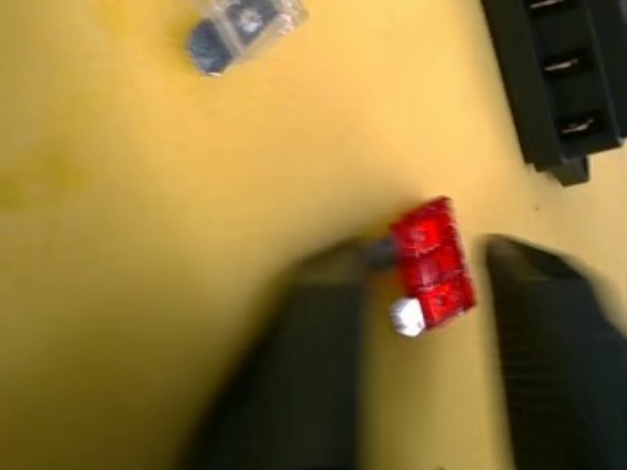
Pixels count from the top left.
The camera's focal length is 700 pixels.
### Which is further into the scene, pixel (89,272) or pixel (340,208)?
pixel (340,208)

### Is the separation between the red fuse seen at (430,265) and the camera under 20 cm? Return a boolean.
true

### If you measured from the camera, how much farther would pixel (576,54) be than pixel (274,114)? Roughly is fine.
7 cm

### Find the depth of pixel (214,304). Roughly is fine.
7 cm

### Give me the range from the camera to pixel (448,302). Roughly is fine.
10 cm

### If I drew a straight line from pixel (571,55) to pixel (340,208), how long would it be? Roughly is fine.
9 cm

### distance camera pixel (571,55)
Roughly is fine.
16 cm

